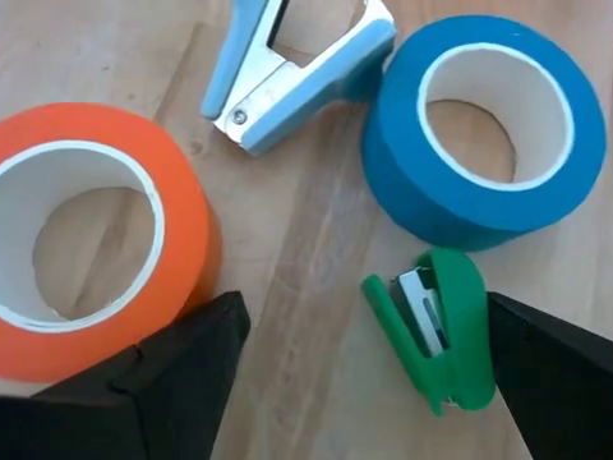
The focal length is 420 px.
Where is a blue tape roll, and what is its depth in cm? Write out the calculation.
Position in the image: (475, 59)
Endpoints: (382, 87), (589, 190)
Size in pixels = √((589 - 382)² + (190 - 87)²) = 231 px
Actual size ≈ 5.6 cm
Distance from the camera = focal length · actual size / size in pixels = 420 · 5.6 / 231 = 10.2 cm
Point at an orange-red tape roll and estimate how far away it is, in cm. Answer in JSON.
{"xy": [67, 148], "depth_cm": 8.6}
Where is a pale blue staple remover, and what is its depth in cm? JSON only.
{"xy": [268, 93], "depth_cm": 10.0}
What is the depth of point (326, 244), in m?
0.107
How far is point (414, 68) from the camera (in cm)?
10.3
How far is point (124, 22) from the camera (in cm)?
11.2
